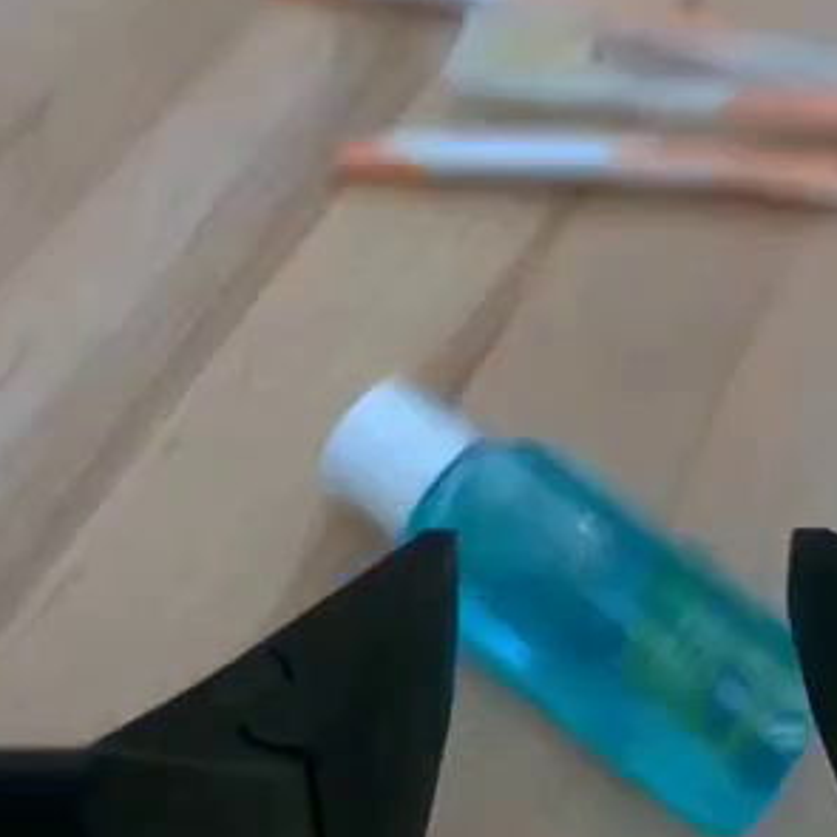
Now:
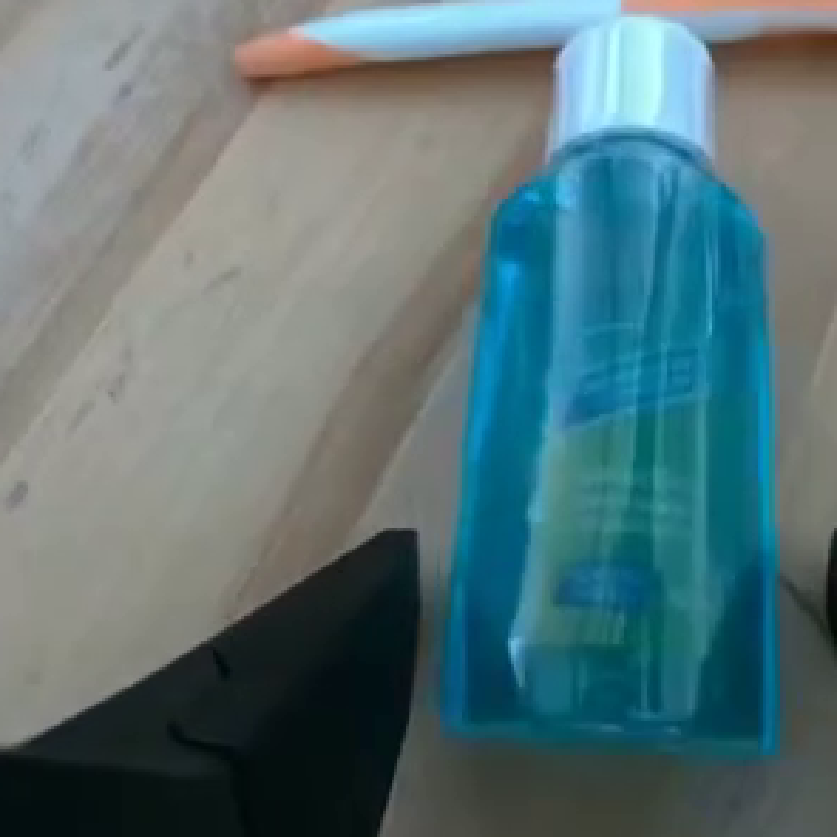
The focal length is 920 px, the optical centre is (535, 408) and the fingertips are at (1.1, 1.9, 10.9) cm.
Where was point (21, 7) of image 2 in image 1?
[167, 98]
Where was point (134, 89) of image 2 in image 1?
[252, 169]
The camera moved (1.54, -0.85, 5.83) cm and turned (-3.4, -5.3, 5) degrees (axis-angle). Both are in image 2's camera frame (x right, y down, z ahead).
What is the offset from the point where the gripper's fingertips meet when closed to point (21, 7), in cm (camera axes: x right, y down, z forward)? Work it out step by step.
In image 1: (167, 98)
Lens distortion: small
With the camera's turn undone = (167, 98) rotated by (3.4, 5.3, -5) degrees = (229, 77)
Disparity in x = 229 − 21 = 208 px
Pixels from centre = 229 − 535 = -306 px
Depth = (focal length × move right − pixels from centre × move ahead) / disparity = (920 × 1.54 − (-306) × 5.83) / 208 = (1416.8 − (-1783.98)) / 208 = 3200.78 / 208 = 15.4 cm
Right of the camera = (x − centre x) × depth / focal length = (21 − 535) × 15.4 / 920 = -8.6 cm
Down from the camera = (y − centre y) × depth / focal length = (7 − 408) × 15.4 / 920 = -6.7 cm
Offset = (right, down, depth) − fingertips = (-8.6, -6.7, 15.4) − (1.1, 1.9, 10.9) = (-9.7, -8.6, 4.5) cm
Between the fingers? no
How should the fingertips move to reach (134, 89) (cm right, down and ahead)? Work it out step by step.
In image 1: (252, 169)
Lens distortion: small
With the camera's turn undone = (252, 169) rotated by (3.4, 5.3, -5) degrees = (317, 138)
Disparity in x = 317 − 134 = 183 px
Pixels from centre = 317 − 535 = -218 px
Depth = (focal length × move right − pixels from centre × move ahead) / disparity = (920 × 1.54 − (-218) × 5.83) / 183 = (1416.8 − (-1270.94)) / 183 = 2687.74 / 183 = 14.7 cm
Right of the camera = (x − centre x) × depth / focal length = (134 − 535) × 14.7 / 920 = -6.4 cm
Down from the camera = (y − centre y) × depth / focal length = (89 − 408) × 14.7 / 920 = -5.1 cm
Offset = (right, down, depth) − fingertips = (-6.4, -5.1, 14.7) − (1.1, 1.9, 10.9) = (-7.5, -7.0, 3.8) cm
Between the fingers? no
